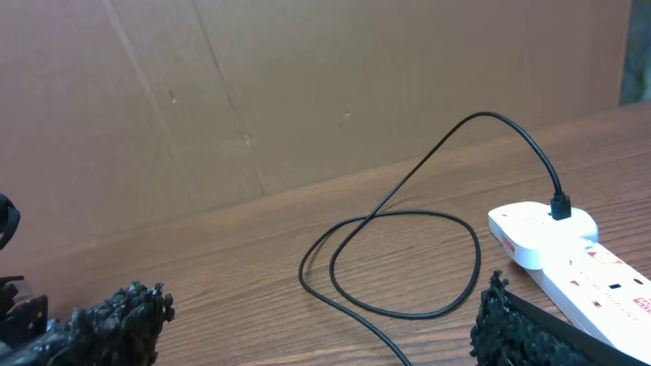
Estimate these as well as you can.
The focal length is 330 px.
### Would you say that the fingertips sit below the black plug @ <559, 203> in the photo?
Yes.

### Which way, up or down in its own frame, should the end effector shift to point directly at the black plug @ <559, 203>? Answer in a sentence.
For pointing at the black plug @ <559, 203>, the required vertical shift in the tool frame is down.

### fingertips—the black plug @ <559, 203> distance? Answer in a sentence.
From the fingertips, the distance to the black plug @ <559, 203> comes to 31.7 cm.

